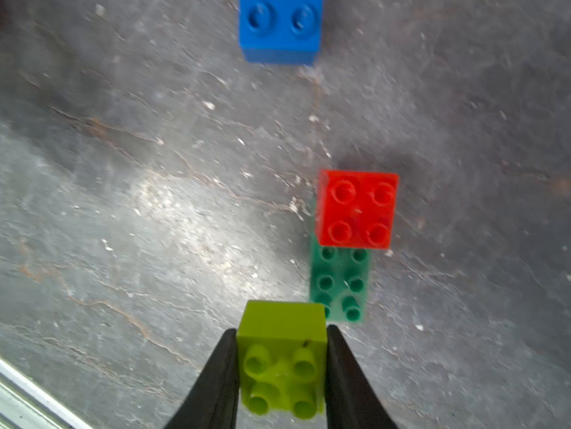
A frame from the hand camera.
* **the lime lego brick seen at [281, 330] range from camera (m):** 0.09
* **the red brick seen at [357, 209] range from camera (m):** 0.11
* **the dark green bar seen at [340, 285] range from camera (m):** 0.13
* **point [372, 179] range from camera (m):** 0.10
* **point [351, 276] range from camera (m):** 0.13
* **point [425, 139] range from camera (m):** 0.14
